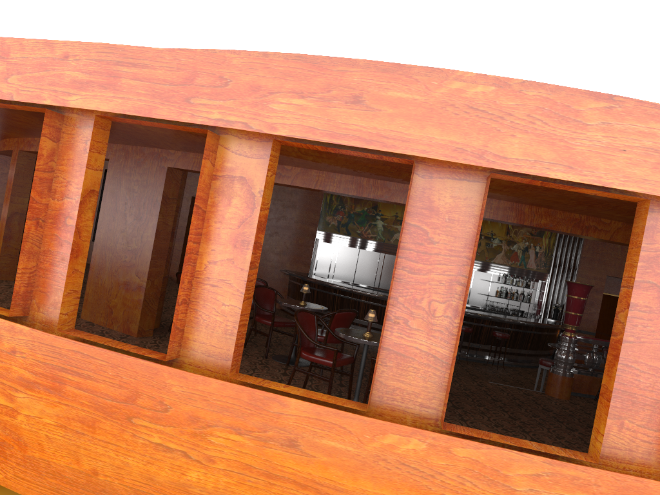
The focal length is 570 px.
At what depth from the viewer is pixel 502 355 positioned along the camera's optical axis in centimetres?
1272

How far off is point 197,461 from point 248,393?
0.52 metres

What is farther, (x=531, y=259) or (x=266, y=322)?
(x=531, y=259)

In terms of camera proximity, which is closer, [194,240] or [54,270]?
[194,240]

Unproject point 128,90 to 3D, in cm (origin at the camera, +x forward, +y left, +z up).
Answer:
(358, 126, 103)

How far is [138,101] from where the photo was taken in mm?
3557

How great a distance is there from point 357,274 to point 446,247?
12161mm

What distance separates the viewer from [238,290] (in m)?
3.56

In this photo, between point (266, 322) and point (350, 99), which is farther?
point (266, 322)

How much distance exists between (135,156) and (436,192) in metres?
4.79

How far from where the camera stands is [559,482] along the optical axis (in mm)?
3022

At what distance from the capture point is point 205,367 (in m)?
3.60

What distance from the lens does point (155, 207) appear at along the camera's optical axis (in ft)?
22.2

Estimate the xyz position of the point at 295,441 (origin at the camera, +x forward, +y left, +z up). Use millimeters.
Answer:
(3242, 196, -1057)

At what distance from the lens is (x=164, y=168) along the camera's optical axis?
6743 millimetres

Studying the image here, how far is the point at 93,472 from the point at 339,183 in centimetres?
357

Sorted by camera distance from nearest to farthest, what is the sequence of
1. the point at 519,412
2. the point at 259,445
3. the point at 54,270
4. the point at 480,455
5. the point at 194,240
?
the point at 480,455 < the point at 259,445 < the point at 194,240 < the point at 54,270 < the point at 519,412

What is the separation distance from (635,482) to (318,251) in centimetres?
1270

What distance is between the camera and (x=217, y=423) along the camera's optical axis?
11.0 ft

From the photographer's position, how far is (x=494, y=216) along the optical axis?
5.68 meters

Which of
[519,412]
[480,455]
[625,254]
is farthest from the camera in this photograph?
[625,254]

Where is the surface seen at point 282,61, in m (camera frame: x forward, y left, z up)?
(3.31, 0.27, 1.12)

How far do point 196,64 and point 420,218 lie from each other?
5.38 ft
